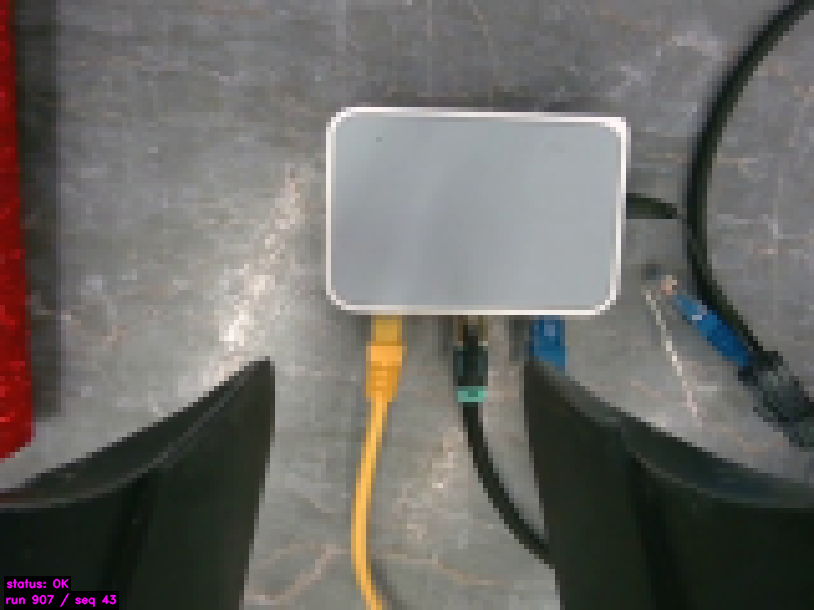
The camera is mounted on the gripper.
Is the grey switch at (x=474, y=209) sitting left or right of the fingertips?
right

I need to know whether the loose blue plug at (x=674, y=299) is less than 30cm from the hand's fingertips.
yes

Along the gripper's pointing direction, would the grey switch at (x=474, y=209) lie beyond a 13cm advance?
no

